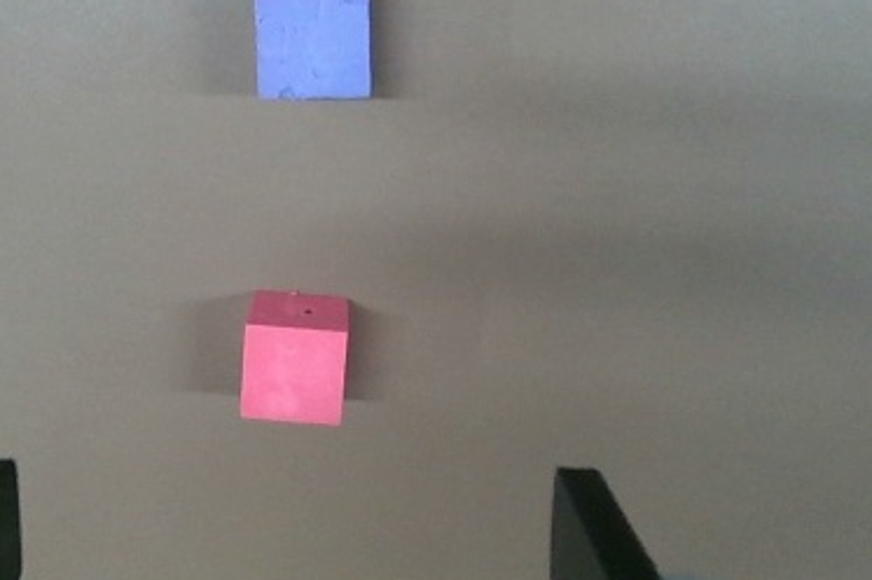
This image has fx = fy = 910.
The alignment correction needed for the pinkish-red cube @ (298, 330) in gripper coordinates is 1.7 centimeters left and 5.9 centimeters down.
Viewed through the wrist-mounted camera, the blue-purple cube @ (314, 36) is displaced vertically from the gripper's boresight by 10.9 centimeters up.
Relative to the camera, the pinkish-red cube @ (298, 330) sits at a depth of 52.6 centimeters.
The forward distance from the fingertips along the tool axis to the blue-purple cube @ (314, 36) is 33.7 centimeters.
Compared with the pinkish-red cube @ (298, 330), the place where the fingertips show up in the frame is lower.
